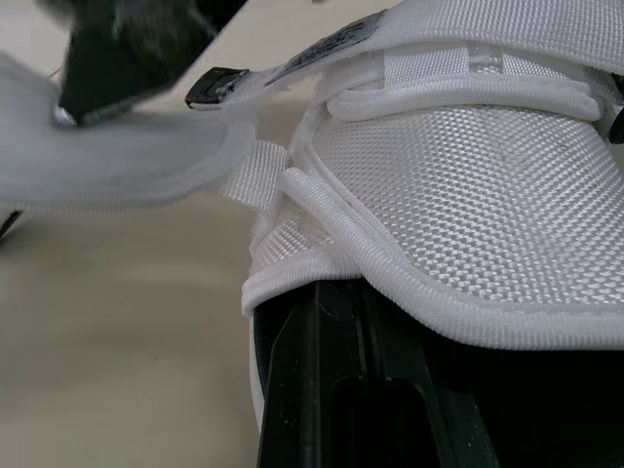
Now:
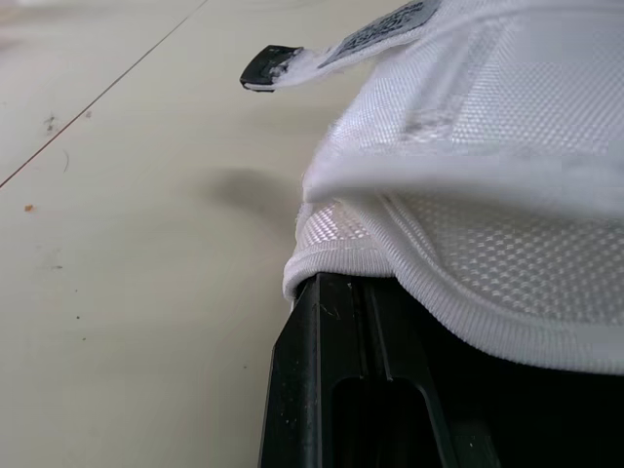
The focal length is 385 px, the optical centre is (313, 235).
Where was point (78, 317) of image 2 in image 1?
out of view
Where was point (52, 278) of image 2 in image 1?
out of view
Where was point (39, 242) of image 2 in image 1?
out of view
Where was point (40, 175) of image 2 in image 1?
out of view
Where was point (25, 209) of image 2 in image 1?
out of view
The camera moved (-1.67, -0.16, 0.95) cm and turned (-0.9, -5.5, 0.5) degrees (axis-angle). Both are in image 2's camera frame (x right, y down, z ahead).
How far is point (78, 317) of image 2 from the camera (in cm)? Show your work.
Same point in image 1: out of view, so can't triangulate
Depth by eye: about 12.9 cm
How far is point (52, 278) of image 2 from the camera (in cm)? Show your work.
Same point in image 1: out of view, so can't triangulate
Depth by eye: about 14.2 cm
